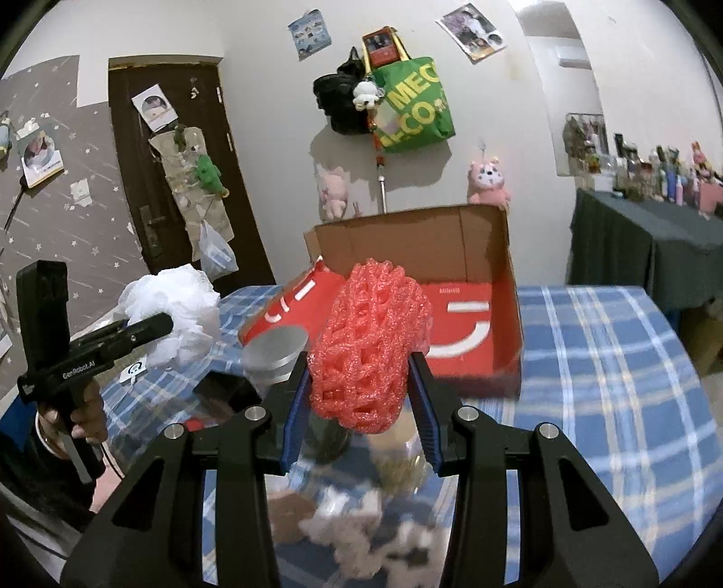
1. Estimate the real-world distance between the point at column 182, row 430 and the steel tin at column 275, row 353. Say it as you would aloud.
five inches
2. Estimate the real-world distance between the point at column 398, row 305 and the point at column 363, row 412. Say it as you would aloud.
two inches
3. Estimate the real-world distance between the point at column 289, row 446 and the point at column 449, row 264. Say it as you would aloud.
eighteen inches
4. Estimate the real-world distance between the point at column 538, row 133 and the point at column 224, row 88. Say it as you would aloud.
seventy-three inches
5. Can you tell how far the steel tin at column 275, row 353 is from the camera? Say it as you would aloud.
eight inches
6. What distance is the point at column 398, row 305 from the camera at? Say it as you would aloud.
five inches
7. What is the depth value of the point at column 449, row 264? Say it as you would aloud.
eighteen inches
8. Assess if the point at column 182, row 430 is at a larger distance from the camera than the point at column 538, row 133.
no
